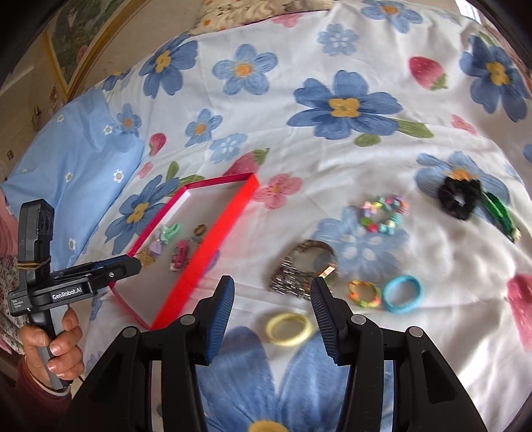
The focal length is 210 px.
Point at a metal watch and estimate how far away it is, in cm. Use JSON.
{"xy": [299, 269], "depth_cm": 21.6}
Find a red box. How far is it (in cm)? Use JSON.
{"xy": [213, 242], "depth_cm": 26.6}
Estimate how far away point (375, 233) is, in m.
0.211
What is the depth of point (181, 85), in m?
0.491
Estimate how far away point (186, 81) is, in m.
0.478
